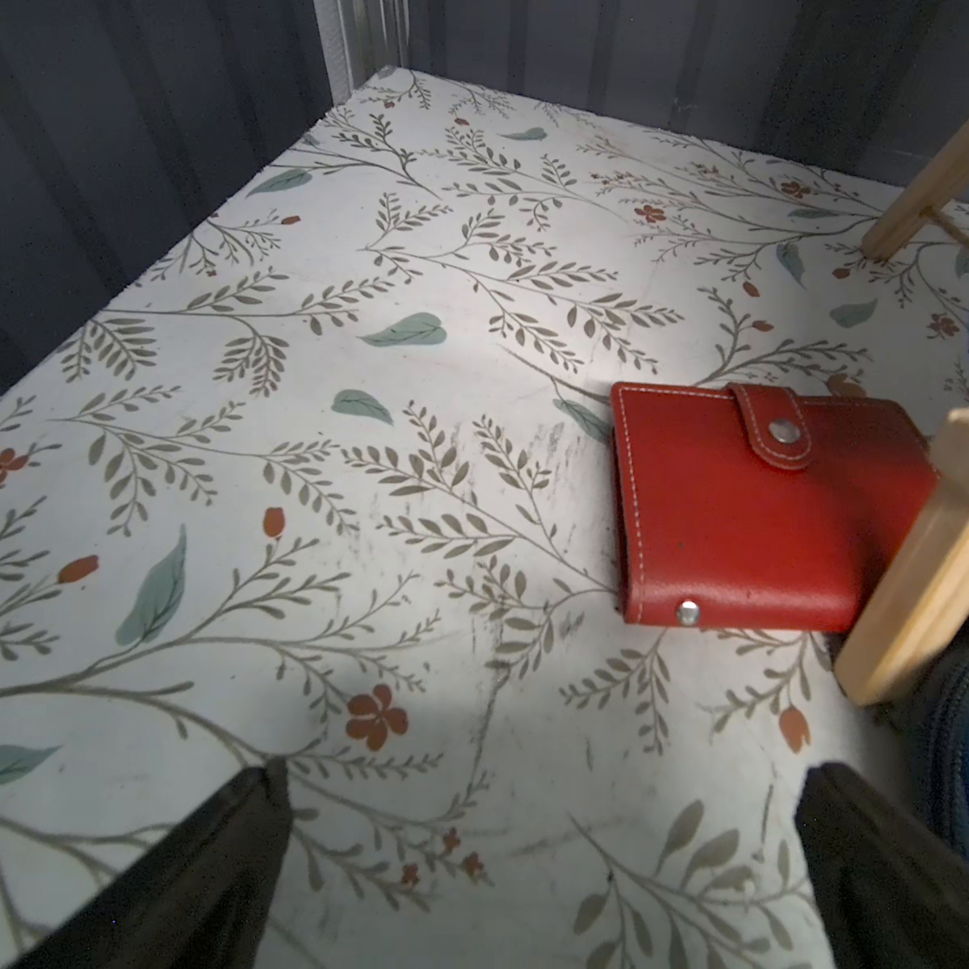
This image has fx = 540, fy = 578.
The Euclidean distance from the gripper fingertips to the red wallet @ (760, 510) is 9.9 cm.
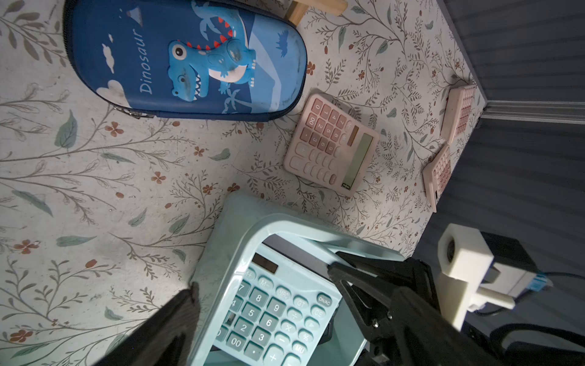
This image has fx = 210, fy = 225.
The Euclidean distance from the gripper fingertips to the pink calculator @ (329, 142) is 27.1 cm.
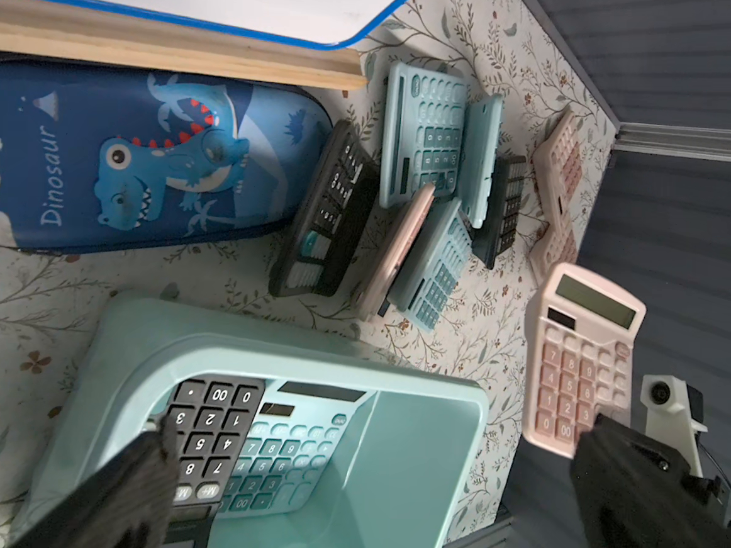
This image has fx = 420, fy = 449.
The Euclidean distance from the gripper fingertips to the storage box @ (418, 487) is 31.7 cm.
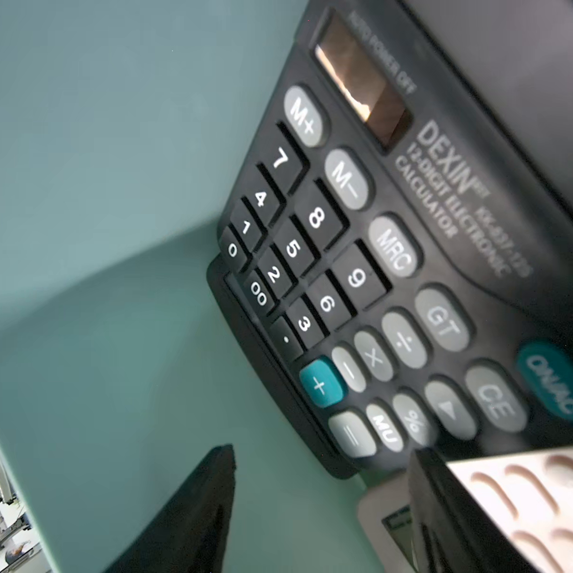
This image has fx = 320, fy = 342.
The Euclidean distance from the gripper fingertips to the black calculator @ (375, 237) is 6.4 cm.
